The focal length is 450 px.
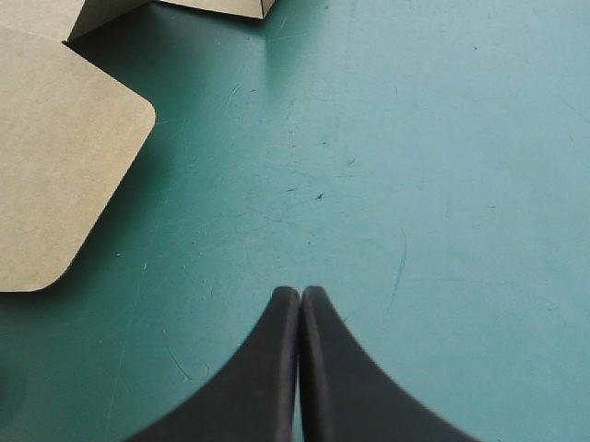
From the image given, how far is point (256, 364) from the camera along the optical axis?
81 mm

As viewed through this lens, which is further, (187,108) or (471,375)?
(187,108)

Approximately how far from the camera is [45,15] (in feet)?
1.14

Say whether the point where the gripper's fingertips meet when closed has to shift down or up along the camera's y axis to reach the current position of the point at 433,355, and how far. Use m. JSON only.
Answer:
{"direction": "down", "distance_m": 0.046}

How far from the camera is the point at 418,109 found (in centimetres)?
31.4

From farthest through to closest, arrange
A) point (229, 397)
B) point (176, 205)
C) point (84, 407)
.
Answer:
1. point (176, 205)
2. point (84, 407)
3. point (229, 397)

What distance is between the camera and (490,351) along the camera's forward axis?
22.8 centimetres

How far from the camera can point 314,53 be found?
345 millimetres

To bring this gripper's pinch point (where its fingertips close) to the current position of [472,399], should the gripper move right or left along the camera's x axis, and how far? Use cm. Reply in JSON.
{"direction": "right", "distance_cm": 8.3}

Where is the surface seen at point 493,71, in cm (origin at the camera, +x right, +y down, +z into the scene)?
(14.4, -9.3, 33.2)

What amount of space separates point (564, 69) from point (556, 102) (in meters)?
0.04

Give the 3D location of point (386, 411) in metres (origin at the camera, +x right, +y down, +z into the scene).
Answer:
(0.013, 0.031, 0.067)

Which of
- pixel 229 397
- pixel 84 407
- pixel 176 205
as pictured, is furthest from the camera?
pixel 176 205

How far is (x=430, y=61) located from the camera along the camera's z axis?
1.111ft

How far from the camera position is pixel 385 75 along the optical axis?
1.088 ft

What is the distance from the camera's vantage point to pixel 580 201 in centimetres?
27.4

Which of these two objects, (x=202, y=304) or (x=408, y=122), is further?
(x=408, y=122)

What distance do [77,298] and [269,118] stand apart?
16.1 centimetres

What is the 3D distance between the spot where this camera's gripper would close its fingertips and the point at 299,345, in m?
0.02

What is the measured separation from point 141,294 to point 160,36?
0.689 ft

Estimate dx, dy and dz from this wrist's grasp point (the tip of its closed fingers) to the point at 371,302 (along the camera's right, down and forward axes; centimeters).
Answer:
(3.9, 2.3, 12.0)

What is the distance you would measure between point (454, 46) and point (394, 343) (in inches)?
9.16

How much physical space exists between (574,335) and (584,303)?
20mm

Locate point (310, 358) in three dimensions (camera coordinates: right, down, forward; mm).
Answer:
(3, 31, 89)

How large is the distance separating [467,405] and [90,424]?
0.576 feet

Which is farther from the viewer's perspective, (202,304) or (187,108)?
(187,108)

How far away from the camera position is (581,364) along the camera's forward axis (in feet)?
0.74
